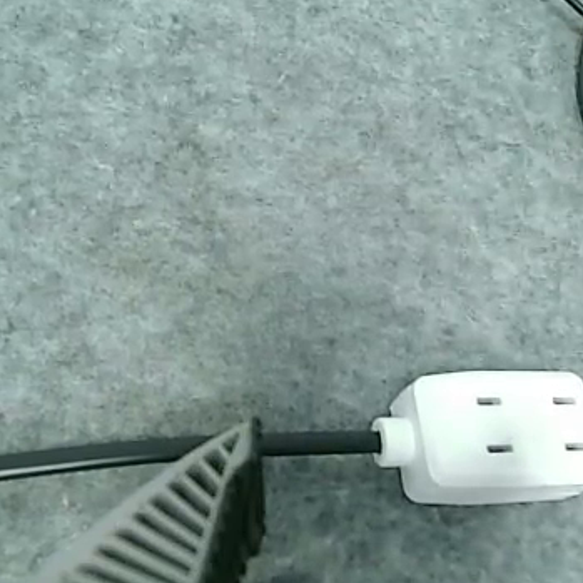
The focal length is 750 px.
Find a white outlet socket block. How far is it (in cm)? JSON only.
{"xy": [496, 440], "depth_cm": 17.8}
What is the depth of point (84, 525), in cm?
16.0
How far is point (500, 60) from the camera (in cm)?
27.5
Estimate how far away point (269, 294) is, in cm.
19.9
